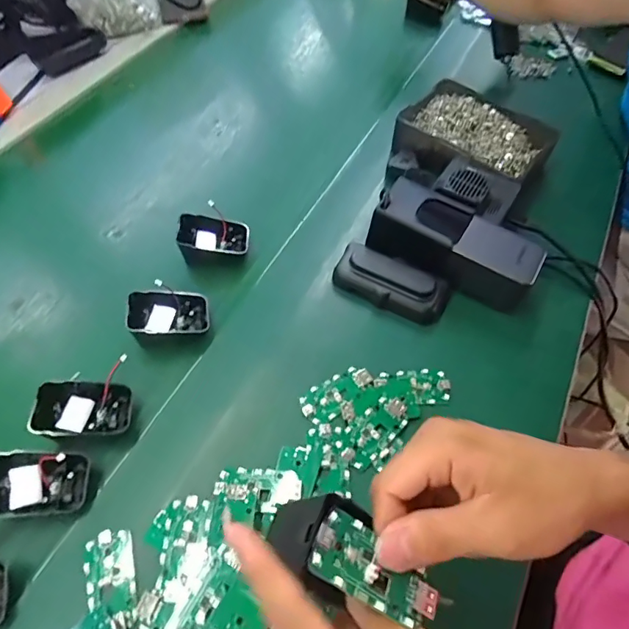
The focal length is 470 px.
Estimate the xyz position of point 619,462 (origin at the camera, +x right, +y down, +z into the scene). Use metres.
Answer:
(0.161, 0.078, 0.246)

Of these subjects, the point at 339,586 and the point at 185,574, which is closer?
the point at 339,586

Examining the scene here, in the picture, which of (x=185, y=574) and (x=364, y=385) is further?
(x=364, y=385)

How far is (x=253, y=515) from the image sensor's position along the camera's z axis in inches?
12.93

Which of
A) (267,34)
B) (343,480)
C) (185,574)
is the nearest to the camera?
(185,574)

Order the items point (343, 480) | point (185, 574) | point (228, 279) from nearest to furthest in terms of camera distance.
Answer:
point (185, 574), point (343, 480), point (228, 279)

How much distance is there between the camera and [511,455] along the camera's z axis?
0.23 metres

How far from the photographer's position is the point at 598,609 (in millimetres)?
376

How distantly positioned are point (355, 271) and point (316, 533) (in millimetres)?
269

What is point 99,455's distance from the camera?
1.224ft

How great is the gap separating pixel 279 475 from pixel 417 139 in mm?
397

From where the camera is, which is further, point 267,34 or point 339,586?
point 267,34

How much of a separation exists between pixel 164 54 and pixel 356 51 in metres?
0.47

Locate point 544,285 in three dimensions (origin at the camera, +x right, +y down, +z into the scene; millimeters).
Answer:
(231, -29, 469)

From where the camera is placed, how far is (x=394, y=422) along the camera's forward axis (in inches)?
14.77

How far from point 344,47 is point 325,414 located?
0.96 metres

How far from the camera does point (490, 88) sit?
2.291 feet

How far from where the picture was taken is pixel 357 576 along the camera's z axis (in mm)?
215

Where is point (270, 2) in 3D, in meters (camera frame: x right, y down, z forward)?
(-0.087, -0.620, 0.927)

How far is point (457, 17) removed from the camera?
77.6 cm

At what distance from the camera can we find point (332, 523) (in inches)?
8.87

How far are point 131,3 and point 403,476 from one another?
2.717ft

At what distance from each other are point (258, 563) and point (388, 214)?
0.32 meters
